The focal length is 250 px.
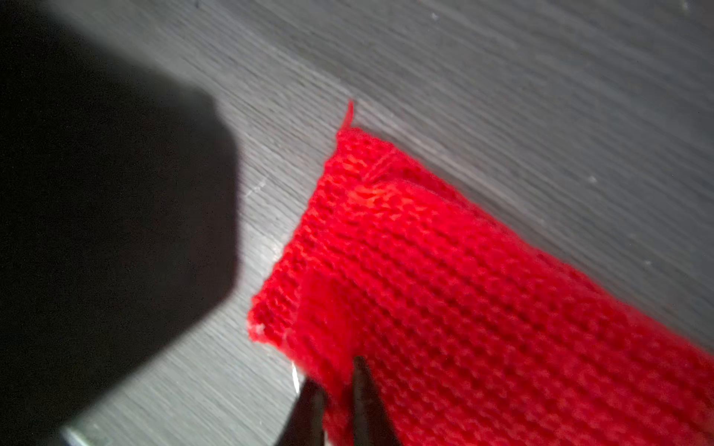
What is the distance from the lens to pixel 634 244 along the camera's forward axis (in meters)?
0.081

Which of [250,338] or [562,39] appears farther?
[250,338]

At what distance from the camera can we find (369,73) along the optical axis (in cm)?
9.1

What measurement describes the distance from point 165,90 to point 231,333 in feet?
0.351

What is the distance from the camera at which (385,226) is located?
0.274 ft

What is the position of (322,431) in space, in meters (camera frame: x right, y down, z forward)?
(-0.007, 0.050, 0.065)

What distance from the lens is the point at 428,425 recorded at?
0.202 ft

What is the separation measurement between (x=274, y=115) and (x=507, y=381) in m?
0.117

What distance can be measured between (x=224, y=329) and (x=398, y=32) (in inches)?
5.49

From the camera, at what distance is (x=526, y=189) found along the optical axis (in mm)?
85

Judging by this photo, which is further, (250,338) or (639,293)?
(250,338)

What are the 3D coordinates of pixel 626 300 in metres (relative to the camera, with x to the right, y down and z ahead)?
(0.093, 0.024, 0.083)

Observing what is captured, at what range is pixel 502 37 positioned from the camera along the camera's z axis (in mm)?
81

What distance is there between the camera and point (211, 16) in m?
0.100

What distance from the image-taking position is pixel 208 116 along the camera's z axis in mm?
107

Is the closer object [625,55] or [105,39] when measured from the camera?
[625,55]

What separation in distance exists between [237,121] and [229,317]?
0.275 ft
